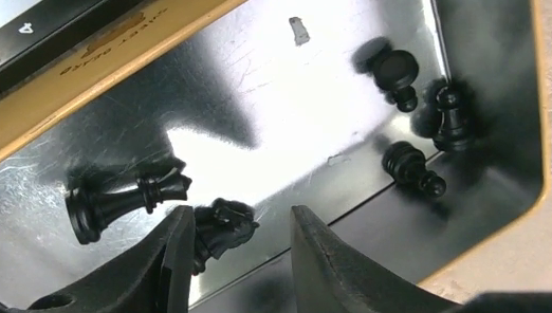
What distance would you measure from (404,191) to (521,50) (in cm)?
7.8

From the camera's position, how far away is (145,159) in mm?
154

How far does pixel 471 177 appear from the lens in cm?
18.2

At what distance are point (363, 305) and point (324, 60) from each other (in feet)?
0.346

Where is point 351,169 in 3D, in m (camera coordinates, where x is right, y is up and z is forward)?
(0.030, -0.005, 0.188)

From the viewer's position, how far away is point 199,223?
0.567 feet

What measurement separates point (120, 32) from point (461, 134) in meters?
0.133

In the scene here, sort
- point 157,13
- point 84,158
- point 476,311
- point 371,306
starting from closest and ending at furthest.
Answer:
point 476,311
point 371,306
point 157,13
point 84,158

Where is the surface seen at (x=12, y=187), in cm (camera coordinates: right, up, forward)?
(-8.5, -1.0, 14.2)

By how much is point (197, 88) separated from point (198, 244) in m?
0.060

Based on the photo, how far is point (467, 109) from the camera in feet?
0.594

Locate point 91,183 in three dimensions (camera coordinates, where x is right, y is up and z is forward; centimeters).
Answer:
(-6.3, -0.9, 15.1)

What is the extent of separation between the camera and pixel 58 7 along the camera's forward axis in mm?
110

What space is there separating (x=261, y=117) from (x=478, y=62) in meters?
0.074

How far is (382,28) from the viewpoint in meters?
0.160

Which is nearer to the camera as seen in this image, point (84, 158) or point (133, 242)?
point (84, 158)

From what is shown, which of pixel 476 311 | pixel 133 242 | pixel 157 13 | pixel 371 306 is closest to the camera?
pixel 476 311

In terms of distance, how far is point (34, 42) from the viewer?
0.112 m

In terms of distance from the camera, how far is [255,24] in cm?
14.4

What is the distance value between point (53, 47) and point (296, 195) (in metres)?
0.105

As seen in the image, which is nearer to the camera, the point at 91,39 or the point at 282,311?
the point at 91,39

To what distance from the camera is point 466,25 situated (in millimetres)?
151
